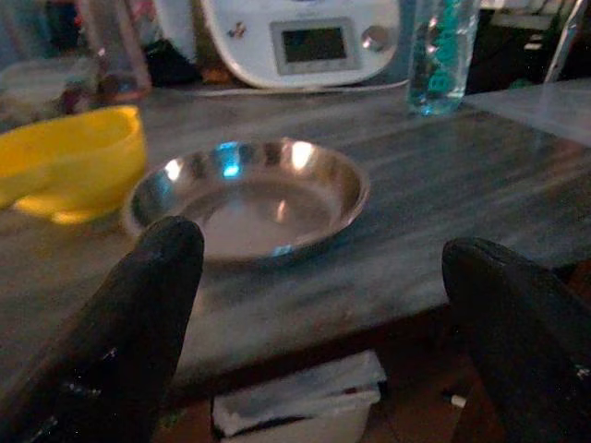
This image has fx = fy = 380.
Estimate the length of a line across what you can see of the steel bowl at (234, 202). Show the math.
True span ≈ 15.0 cm
Opposite edges: (123, 208), (367, 195)
Span in pixels = √((367 − 123)² + (208 − 195)²) = 244 px
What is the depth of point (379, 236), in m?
0.243
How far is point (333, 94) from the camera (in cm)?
53.6
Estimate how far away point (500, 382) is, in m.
0.075
